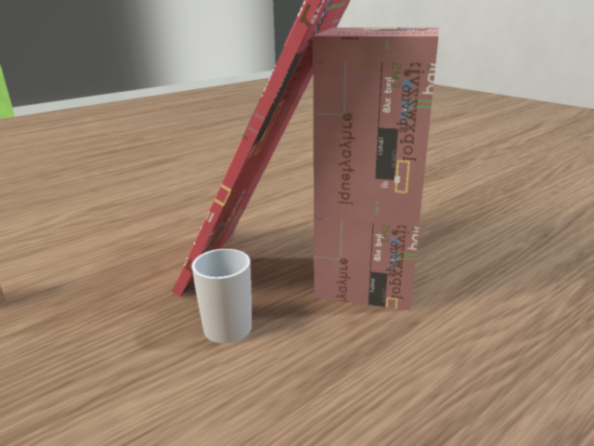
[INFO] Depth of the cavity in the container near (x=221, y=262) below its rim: 1.6 inches
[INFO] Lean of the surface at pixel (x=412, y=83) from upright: 0 degrees
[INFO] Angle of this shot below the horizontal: 26 degrees
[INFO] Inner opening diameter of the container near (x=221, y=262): 1.2 inches
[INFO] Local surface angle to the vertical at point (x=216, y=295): 2 degrees
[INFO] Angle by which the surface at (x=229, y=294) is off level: 88 degrees
